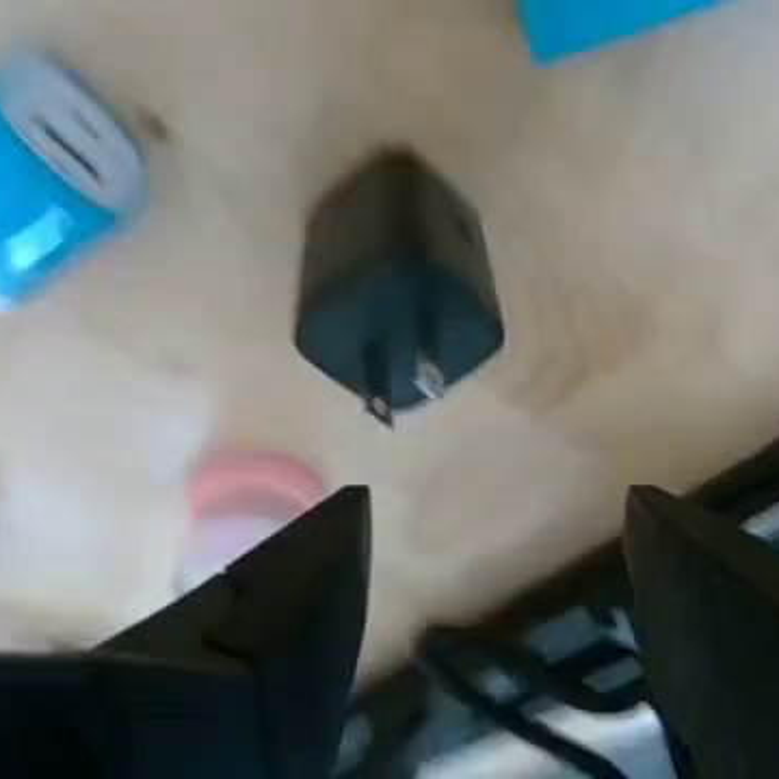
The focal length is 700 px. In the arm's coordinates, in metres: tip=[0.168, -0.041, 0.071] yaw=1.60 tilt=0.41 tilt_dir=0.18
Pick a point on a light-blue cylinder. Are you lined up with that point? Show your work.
Light-blue cylinder: at (5, 185)
Going straight down, the gripper lands at: (476, 363)
Offset right in the image ≈ -0.079 m
Offset up in the image ≈ 0.034 m
Image right, in the arm's axes = (cos(yaw), sin(yaw)) = (cos(1.60), sin(1.60)) = (-0.029, 1.000)
Image up, in the arm's axes = (-sin(yaw), cos(yaw)) = (-1.000, -0.029)
Move = offset right * image right + offset up * image up = -0.079 * (-0.029, 1.000) + 0.034 * (-1.000, -0.029) = (-0.032, -0.080) m
Goal = tip + move = (0.168, -0.041) + (-0.032, -0.080) = (0.136, -0.121) m
Length of the move = sqrt((-0.032)^2 + (-0.080)^2) = 0.086 m
Lined up (within 0.02 m)? 0.086 >= 0.02, so no
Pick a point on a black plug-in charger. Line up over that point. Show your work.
Black plug-in charger: at (394, 282)
Going straight down, the gripper lands at: (476, 363)
Offset right in the image ≈ -0.015 m
Offset up in the image ≈ 0.020 m
Image right, in the arm's axes = (cos(yaw), sin(yaw)) = (cos(1.60), sin(1.60)) = (-0.029, 1.000)
Image up, in the arm's axes = (-sin(yaw), cos(yaw)) = (-1.000, -0.029)
Move = offset right * image right + offset up * image up = -0.015 * (-0.029, 1.000) + 0.020 * (-1.000, -0.029) = (-0.020, -0.016) m
Goal = tip + move = (0.168, -0.041) + (-0.020, -0.016) = (0.148, -0.057) m
Length of the move = sqrt((-0.020)^2 + (-0.016)^2) = 0.026 m
Lined up before the move (within 0.02 m)? 0.026 >= 0.02, so no
